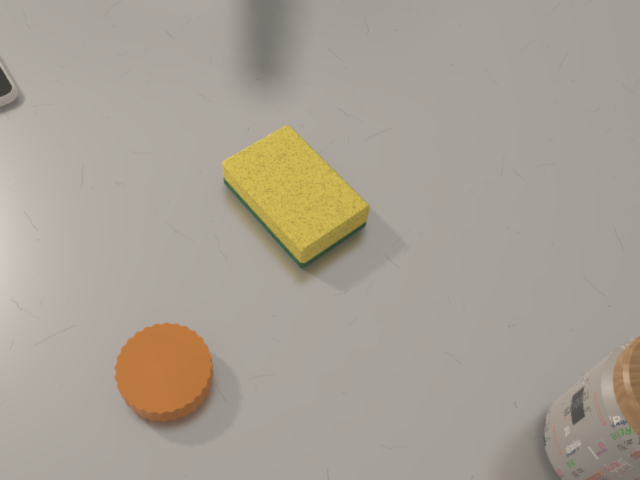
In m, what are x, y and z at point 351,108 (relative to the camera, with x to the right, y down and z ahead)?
(0.025, -0.106, 0.545)

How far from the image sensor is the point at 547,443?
40.2 centimetres

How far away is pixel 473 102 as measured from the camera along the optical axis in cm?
55.8

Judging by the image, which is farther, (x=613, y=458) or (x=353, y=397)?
(x=353, y=397)

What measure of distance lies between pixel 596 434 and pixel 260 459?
0.18 meters

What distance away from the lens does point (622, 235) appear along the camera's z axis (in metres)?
0.50

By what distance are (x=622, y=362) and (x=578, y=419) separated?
5.0cm

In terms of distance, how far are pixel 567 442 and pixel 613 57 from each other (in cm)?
37.3

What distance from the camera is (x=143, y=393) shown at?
394 millimetres

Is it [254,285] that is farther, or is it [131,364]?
[254,285]

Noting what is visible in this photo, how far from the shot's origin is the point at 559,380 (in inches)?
17.14

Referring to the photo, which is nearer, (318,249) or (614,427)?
(614,427)

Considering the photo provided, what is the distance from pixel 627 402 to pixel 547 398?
0.362 feet

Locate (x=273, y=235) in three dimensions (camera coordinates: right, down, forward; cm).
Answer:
(-3.2, -0.3, 47.1)

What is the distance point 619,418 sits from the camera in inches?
12.97

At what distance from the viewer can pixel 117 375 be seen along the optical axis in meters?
0.40

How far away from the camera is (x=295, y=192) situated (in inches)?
18.38
